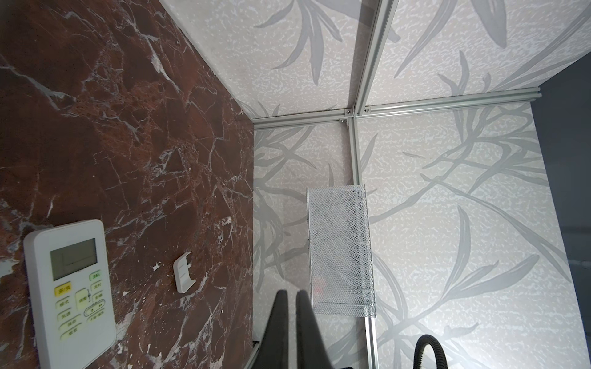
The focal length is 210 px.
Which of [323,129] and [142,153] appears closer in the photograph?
[142,153]

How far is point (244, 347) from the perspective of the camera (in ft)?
1.934

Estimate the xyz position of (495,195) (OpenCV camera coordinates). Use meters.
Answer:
(0.640, 0.034, 0.659)

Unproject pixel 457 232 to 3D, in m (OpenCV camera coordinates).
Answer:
(0.522, 0.146, 0.660)

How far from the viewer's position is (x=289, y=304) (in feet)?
2.305

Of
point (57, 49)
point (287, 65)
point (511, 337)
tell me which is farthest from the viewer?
point (511, 337)

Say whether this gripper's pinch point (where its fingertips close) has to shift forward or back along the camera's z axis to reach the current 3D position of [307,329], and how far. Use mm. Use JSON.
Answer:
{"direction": "back", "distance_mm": 24}

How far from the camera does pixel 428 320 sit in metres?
0.635

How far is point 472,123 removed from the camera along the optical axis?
702 mm

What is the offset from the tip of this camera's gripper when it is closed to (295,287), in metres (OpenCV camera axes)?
(0.005, 0.281, 0.619)

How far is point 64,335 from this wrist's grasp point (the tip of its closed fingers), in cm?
23.8

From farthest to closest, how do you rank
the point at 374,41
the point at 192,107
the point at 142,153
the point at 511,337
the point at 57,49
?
the point at 511,337 → the point at 374,41 → the point at 192,107 → the point at 142,153 → the point at 57,49

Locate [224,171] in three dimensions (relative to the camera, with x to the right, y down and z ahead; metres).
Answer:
(-0.178, -0.029, 0.531)

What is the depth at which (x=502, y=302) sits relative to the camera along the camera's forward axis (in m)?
0.610

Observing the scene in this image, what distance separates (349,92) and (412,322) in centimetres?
70.5

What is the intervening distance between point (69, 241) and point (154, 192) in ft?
0.406

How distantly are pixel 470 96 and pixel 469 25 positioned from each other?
31.7 cm

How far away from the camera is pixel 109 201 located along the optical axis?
0.245 metres

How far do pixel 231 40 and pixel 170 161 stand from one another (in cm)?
30.0

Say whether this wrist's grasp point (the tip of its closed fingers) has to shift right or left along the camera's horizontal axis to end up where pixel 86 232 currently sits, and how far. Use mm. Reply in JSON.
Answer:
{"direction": "left", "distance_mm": 207}

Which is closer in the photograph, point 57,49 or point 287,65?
point 57,49

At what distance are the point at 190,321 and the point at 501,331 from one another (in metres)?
0.839

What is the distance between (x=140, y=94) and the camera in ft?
0.963

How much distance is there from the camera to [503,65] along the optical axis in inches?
22.24

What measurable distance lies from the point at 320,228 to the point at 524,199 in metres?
0.640

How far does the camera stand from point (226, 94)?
55.8cm

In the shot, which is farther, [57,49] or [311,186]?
[311,186]
